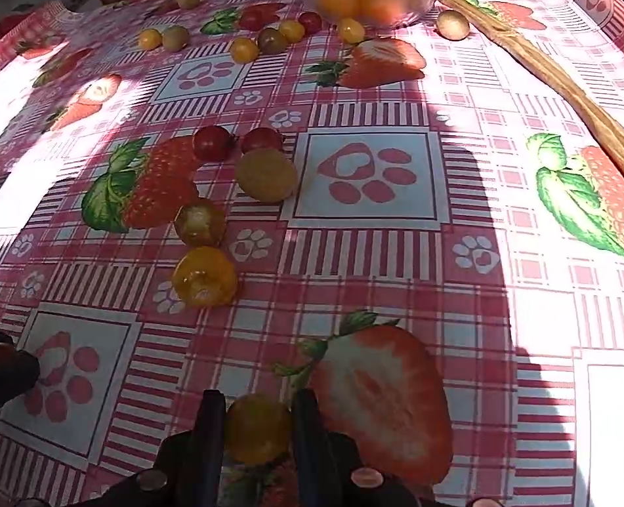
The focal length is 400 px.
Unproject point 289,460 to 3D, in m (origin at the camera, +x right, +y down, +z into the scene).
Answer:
(-0.006, 0.068, 0.120)

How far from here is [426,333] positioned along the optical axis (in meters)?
0.141

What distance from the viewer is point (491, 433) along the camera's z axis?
0.382ft

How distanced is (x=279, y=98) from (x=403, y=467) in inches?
8.55

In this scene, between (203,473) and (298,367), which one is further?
(298,367)

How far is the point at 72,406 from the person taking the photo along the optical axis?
5.51 inches

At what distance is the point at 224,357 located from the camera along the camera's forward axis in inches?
5.77

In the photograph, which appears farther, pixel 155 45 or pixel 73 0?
pixel 73 0

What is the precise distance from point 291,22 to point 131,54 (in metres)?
0.184

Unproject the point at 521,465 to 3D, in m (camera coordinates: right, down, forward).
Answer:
(0.073, 0.067, 0.108)

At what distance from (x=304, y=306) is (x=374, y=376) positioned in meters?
0.039

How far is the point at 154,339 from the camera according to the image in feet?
0.508

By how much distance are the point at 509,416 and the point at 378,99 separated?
18.6cm

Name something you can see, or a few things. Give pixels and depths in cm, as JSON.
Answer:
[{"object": "yellow tomato", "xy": [258, 428], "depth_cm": 10.4}]

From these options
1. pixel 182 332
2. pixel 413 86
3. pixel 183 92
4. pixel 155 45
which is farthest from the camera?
pixel 155 45

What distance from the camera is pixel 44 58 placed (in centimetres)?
46.3

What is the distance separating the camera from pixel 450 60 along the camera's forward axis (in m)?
0.254

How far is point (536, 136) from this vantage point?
0.195 m
